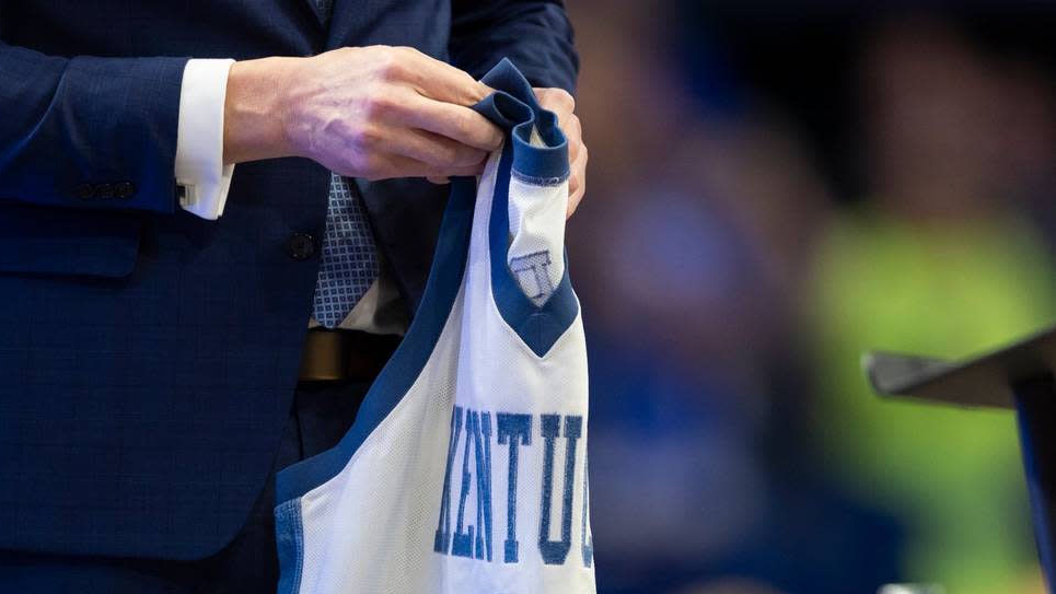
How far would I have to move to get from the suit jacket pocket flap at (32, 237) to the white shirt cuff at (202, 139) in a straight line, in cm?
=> 12.2 centimeters
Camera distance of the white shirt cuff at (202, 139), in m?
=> 1.180 meters
